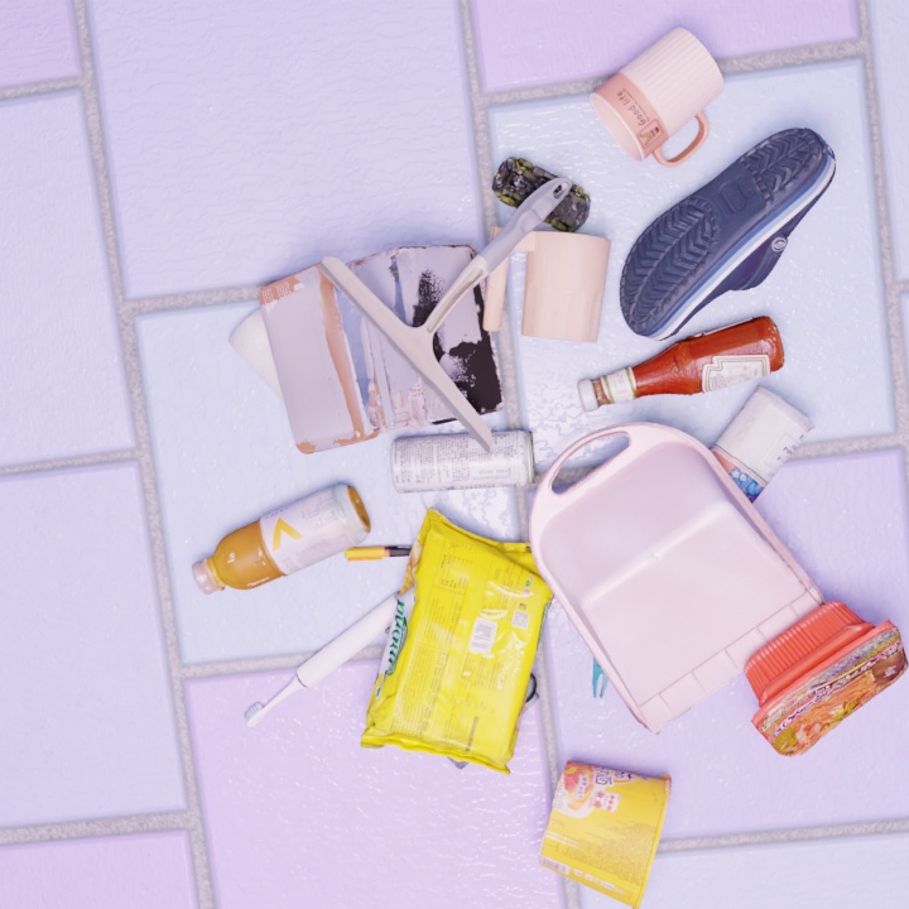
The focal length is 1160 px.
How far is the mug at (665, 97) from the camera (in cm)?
115.0
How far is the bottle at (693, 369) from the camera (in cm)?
117.5
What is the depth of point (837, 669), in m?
1.11
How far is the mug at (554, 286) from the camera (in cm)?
115.7
